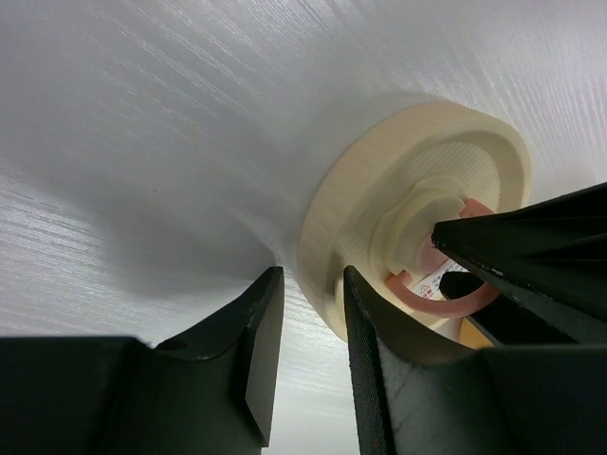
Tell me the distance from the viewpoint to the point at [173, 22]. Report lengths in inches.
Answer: 4 inches or so.
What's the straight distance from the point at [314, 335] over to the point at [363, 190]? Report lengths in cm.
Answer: It's about 9 centimeters.
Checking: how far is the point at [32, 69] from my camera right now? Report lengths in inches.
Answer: 3 inches.
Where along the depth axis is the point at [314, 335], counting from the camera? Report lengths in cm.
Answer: Depth: 18 centimeters.
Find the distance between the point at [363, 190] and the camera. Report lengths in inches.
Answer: About 5 inches from the camera.
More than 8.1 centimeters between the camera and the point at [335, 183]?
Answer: Yes.
